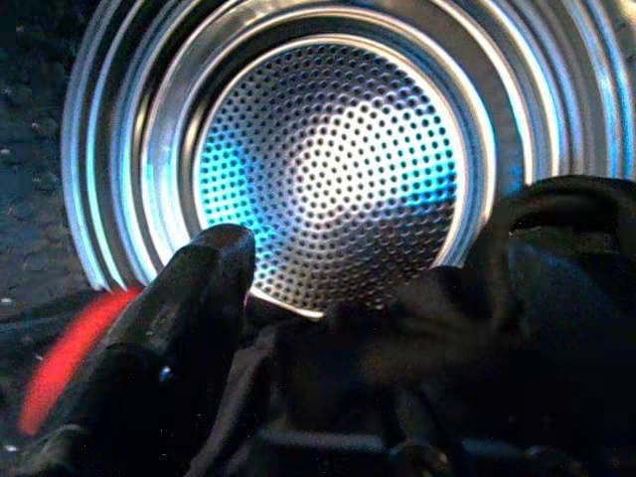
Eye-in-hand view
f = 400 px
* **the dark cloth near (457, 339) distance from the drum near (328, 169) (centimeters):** 36
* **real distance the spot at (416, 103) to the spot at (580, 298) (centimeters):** 37
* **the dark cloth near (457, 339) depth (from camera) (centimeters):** 12
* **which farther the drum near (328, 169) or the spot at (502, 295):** drum near (328, 169)
